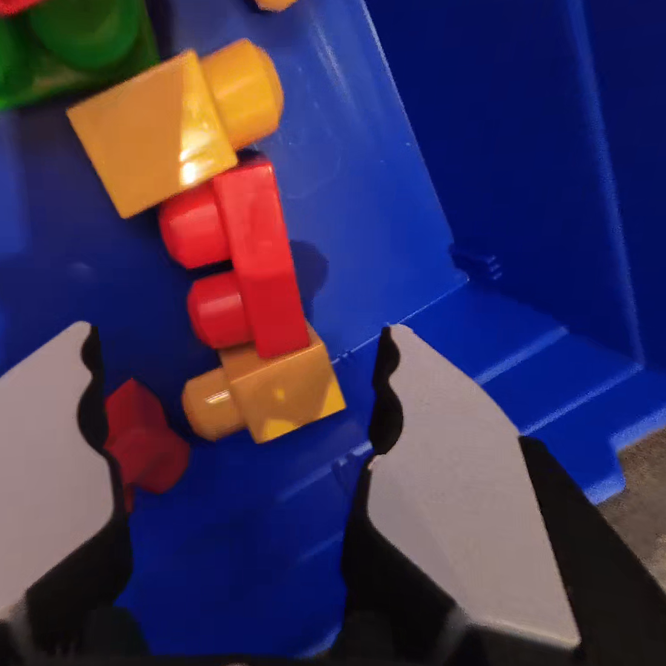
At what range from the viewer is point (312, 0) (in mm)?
162

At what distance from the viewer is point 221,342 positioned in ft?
0.558

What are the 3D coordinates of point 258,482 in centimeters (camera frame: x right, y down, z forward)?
(-3.0, 5.8, 18.3)

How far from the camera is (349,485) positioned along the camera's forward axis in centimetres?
16.9

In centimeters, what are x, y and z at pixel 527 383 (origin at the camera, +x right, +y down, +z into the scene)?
(6.1, 1.7, 17.5)

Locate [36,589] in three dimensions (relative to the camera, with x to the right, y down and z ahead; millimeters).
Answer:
(-38, 33, 54)

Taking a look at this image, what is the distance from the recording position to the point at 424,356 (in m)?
0.116

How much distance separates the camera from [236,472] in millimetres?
190

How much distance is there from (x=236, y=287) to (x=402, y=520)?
0.359ft

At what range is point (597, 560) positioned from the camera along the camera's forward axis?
0.074m

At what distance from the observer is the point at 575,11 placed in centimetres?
11.6

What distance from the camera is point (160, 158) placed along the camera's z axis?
0.135 metres

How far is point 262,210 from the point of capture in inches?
5.92
